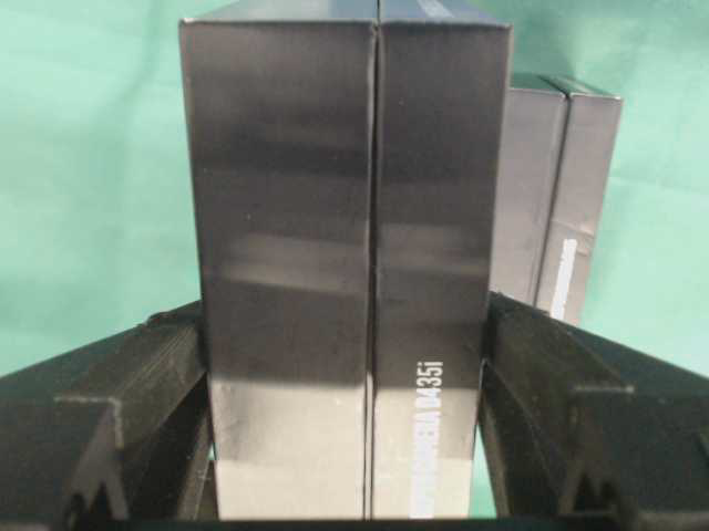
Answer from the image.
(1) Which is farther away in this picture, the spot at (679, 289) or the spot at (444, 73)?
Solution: The spot at (679, 289).
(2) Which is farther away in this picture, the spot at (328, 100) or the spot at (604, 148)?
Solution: The spot at (604, 148).
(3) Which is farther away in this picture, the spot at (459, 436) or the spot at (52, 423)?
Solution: The spot at (459, 436).
